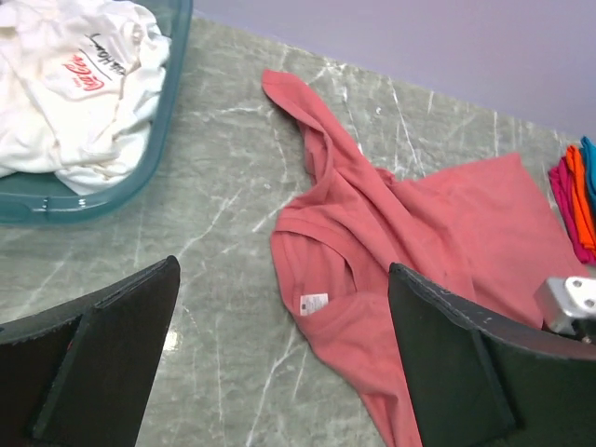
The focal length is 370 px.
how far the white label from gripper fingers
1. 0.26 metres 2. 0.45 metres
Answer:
1
